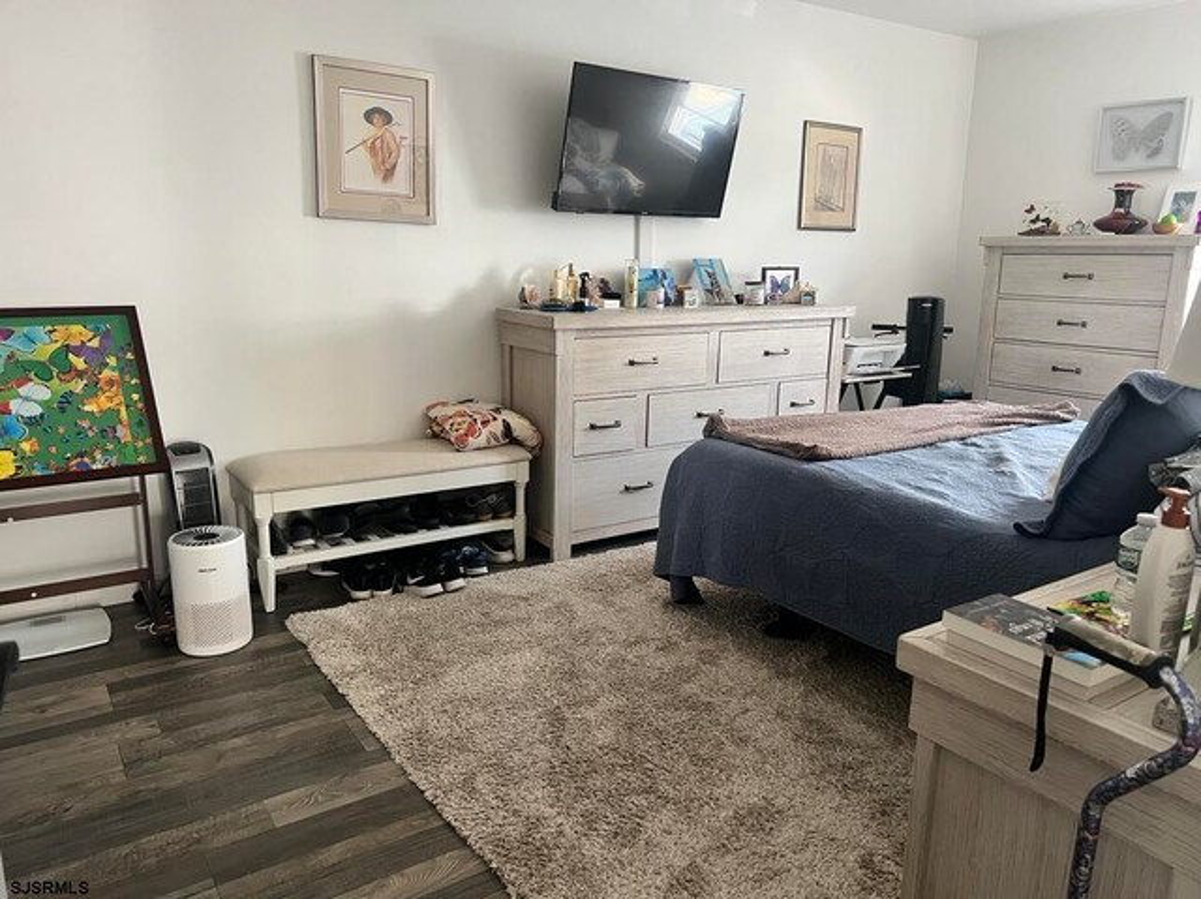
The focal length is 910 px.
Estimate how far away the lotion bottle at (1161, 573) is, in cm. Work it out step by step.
Opposite edges: (1182, 489), (1151, 650)
True size parallel to the image plane ~ 21.7 cm
Size in pixels = sqrt((1182 - 1151)**2 + (650 - 489)**2) = 164 px
Depth = focal length * true size / size in pixels = 910 * 21.7 / 164 = 120.4 cm
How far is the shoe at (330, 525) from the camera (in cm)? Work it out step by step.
Opposite edges: (314, 522), (351, 522)
True size parallel to the image plane ~ 13.7 cm
Size in pixels = 351 - 314 = 37 px
Depth = focal length * true size / size in pixels = 910 * 13.7 / 37 = 336.9 cm
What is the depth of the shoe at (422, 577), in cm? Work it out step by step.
Opposite edges: (404, 587), (444, 586)
True size parallel to the image plane ~ 14.4 cm
Size in pixels = sqrt((444 - 404)**2 + (587 - 586)**2) = 40 px
Depth = focal length * true size / size in pixels = 910 * 14.4 / 40 = 327.6 cm
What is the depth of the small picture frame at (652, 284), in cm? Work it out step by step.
Opposite edges: (646, 267), (646, 307)
True size parallel to the image plane ~ 18.2 cm
Size in pixels = 307 - 267 = 40 px
Depth = focal length * true size / size in pixels = 910 * 18.2 / 40 = 414.1 cm
